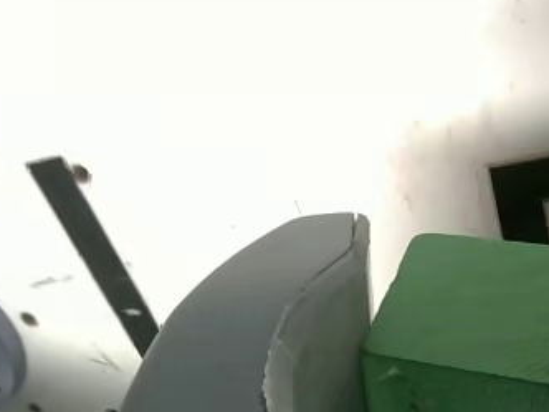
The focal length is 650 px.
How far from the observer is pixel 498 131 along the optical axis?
22.5 cm

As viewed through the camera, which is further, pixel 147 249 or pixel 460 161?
pixel 147 249

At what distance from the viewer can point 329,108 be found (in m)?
0.242

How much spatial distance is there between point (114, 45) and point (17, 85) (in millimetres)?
50

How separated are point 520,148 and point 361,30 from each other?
0.069m

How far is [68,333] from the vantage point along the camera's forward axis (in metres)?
0.344

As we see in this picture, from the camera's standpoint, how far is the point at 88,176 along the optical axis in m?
0.291

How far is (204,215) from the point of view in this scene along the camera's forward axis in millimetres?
282

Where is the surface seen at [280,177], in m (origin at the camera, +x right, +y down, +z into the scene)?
(0.003, -0.011, 0.262)

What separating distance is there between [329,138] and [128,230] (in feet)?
0.349

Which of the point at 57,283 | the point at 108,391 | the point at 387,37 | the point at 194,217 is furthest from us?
the point at 108,391

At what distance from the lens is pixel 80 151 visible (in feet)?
0.939

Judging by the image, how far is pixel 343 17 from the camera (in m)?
0.225

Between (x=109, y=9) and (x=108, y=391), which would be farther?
(x=108, y=391)

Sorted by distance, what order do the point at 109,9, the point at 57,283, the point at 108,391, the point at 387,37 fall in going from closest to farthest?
the point at 387,37
the point at 109,9
the point at 57,283
the point at 108,391

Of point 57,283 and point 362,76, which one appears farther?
point 57,283

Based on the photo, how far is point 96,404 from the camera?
366mm

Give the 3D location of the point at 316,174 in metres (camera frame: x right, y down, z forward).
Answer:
(0.017, -0.012, 0.257)

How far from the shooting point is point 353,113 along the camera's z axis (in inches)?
9.45

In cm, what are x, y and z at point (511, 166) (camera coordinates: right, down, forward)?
(8.6, -1.5, 22.9)

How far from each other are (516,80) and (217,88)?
0.109 m

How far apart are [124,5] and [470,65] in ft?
0.410

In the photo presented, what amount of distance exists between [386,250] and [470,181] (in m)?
0.047
